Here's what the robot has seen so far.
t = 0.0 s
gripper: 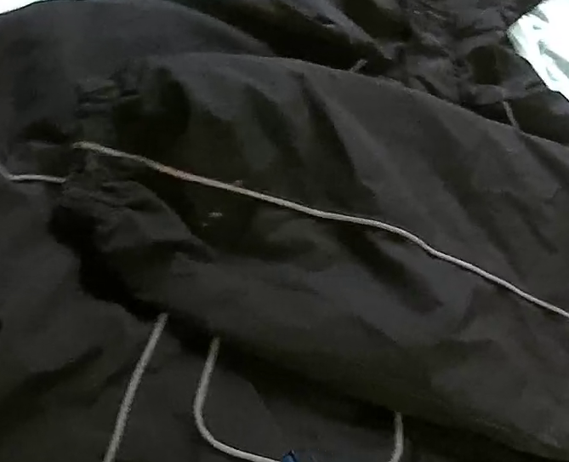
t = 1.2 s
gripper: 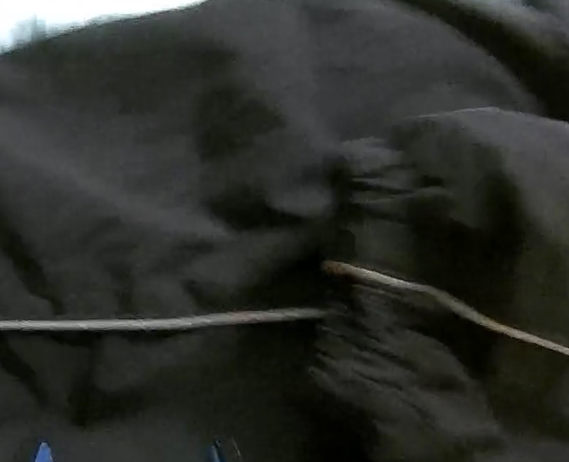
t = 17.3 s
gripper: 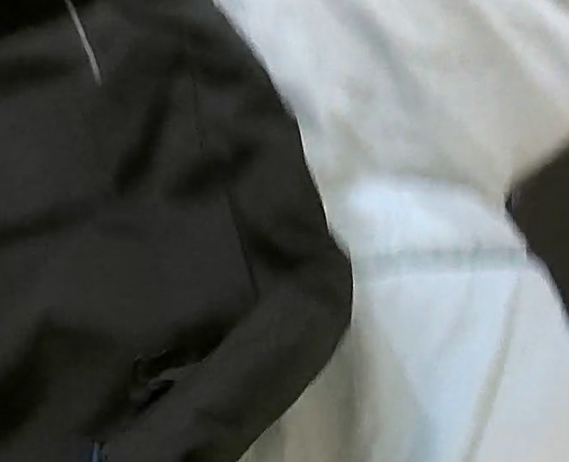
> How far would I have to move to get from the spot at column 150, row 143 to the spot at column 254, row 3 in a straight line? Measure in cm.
Approximately 9.7cm.
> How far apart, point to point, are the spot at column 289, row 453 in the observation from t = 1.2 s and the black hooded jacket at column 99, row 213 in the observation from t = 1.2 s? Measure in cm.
Close to 10.0cm.
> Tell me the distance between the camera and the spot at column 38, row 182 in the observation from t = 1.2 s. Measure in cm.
About 16.3cm from the camera.
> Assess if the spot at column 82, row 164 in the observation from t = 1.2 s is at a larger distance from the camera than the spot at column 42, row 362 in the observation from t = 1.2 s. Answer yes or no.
yes
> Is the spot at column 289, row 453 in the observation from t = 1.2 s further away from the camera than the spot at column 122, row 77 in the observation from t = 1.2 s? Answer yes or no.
no
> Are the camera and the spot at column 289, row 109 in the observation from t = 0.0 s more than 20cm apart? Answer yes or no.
yes
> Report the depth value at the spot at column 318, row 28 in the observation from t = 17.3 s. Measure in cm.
Its depth is about 25.0cm.
